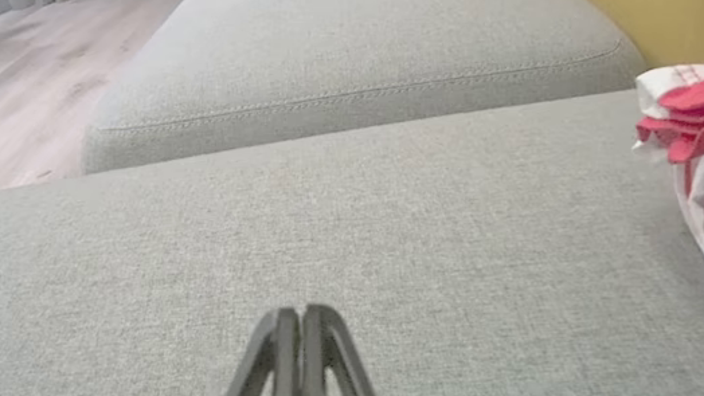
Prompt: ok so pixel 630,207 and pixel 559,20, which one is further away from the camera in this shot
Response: pixel 559,20

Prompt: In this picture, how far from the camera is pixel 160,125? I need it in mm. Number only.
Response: 633

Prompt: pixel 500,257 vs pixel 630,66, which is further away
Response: pixel 630,66

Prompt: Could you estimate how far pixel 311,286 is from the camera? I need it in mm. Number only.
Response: 261

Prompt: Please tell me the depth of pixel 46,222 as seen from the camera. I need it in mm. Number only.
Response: 356

